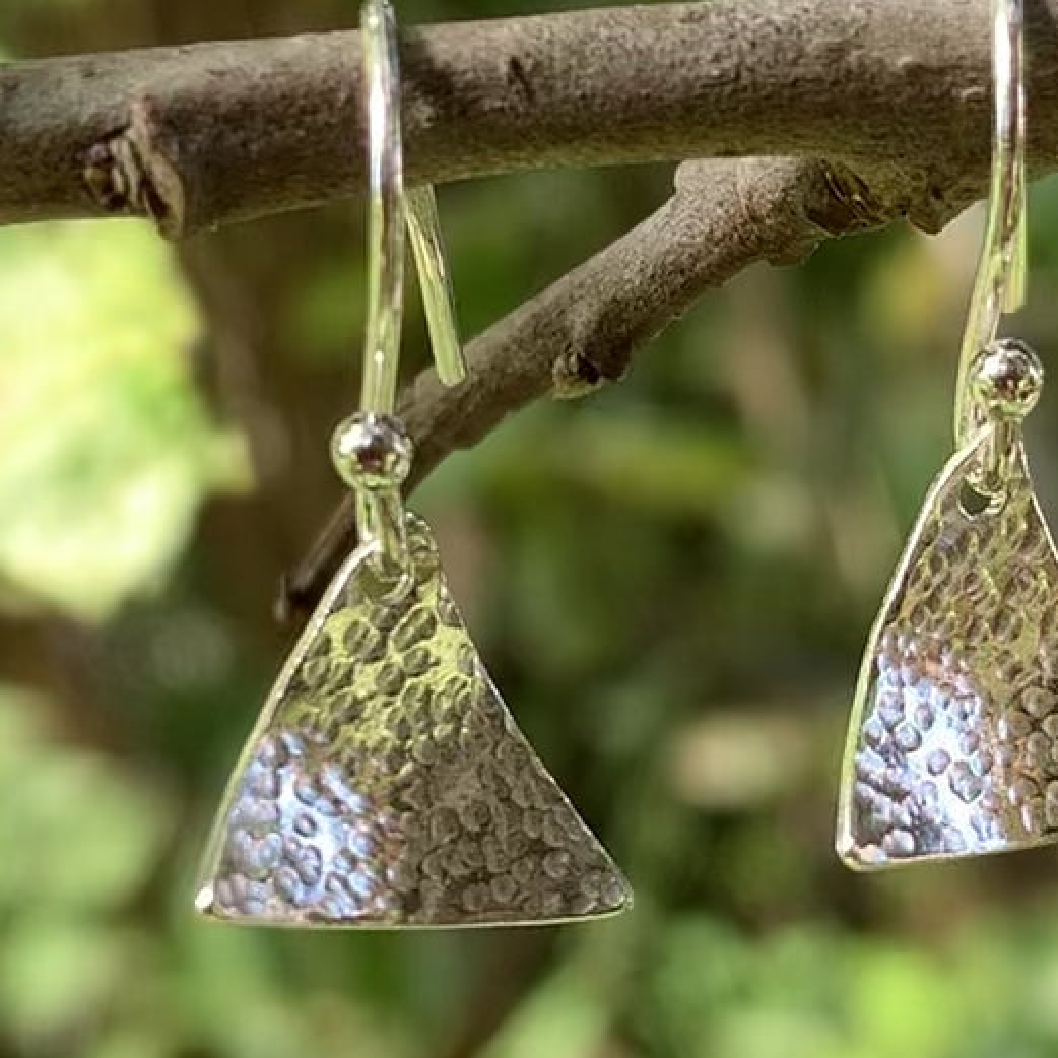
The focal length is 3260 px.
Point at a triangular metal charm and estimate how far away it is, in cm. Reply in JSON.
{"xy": [397, 780], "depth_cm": 12.6}
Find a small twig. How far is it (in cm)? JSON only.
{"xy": [616, 309], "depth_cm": 11.8}
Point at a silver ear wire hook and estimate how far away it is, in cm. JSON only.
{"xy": [384, 317], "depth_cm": 11.8}
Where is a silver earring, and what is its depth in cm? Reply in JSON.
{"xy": [994, 608], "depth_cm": 13.1}
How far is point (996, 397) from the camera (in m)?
0.129
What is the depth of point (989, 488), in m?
0.132
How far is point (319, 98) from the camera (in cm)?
10.9
